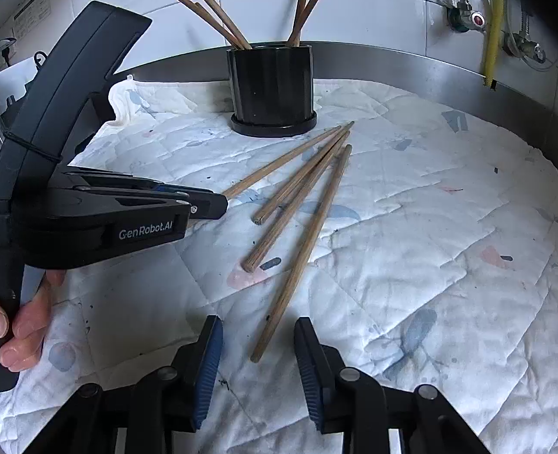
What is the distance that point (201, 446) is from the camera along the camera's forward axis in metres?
0.079

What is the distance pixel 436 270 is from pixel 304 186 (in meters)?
0.119

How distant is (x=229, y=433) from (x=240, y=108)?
324 mm

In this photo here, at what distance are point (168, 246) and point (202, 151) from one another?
153mm

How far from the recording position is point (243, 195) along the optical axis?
213mm

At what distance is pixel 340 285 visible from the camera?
0.469 feet

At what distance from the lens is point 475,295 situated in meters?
0.128

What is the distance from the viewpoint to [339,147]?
27.4cm

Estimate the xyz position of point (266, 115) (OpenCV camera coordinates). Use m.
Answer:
(-0.013, -0.133, 0.295)

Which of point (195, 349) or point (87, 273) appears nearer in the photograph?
point (195, 349)

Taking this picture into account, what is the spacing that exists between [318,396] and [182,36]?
52.1cm

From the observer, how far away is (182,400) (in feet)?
0.205

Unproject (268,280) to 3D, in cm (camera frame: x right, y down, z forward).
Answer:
(-0.6, 3.0, 14.7)

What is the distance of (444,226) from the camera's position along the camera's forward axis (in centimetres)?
17.8

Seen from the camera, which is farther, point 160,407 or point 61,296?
point 61,296

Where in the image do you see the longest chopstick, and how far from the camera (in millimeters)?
[307,248], 160 millimeters

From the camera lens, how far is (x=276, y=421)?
88 mm

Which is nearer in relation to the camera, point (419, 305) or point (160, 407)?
point (160, 407)
